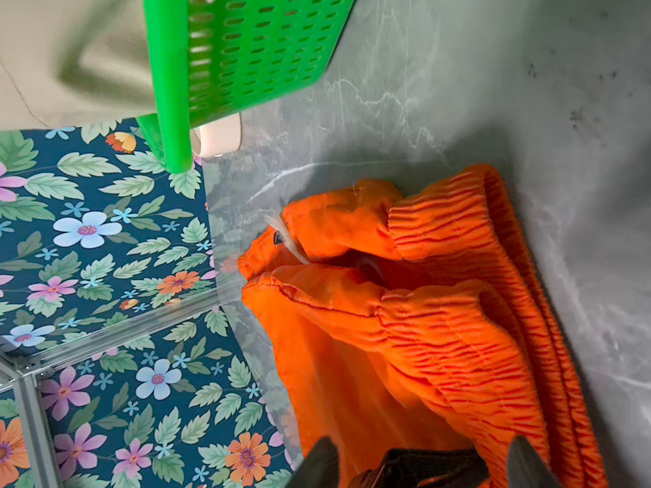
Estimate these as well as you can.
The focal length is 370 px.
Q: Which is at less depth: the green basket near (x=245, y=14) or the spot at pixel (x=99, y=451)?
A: Pretty sure it's the green basket near (x=245, y=14).
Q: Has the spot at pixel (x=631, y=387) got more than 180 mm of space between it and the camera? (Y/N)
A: N
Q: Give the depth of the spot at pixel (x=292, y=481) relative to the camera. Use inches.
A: It's 3.1 in away.
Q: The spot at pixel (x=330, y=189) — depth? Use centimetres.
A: 27.5 cm.
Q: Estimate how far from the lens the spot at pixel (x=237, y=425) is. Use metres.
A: 0.949 m, roughly.
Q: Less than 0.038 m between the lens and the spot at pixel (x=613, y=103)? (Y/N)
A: N
